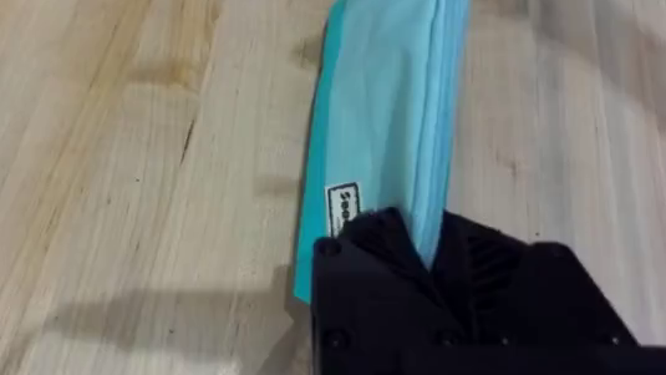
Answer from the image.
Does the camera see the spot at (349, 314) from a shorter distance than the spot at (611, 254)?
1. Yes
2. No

1

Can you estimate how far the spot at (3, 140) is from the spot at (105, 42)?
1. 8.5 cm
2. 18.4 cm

1

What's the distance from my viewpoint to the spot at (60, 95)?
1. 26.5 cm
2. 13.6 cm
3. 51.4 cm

1

